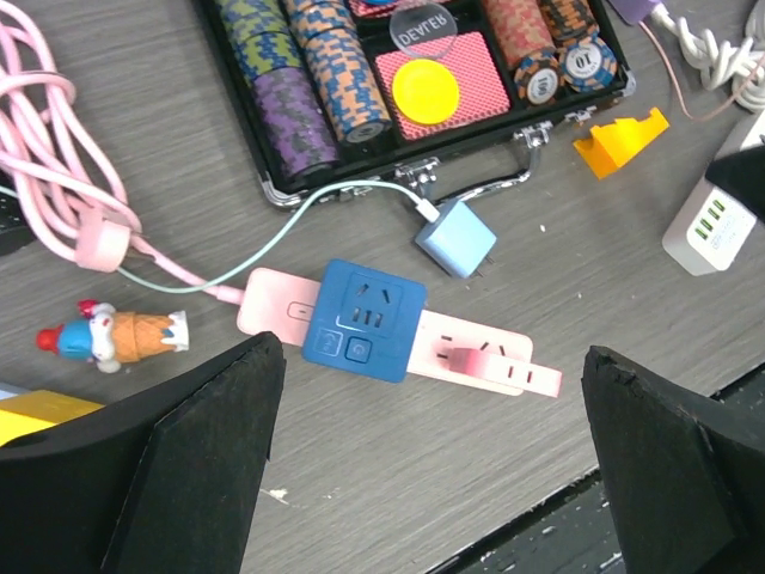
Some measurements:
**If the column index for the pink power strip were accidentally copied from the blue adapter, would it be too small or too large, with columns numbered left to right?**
too small

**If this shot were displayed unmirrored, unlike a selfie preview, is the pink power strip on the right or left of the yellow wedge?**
left

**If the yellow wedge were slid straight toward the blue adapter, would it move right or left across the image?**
left

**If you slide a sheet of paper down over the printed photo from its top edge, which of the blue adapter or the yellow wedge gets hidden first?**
the yellow wedge

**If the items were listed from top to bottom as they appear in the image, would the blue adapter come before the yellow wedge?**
no

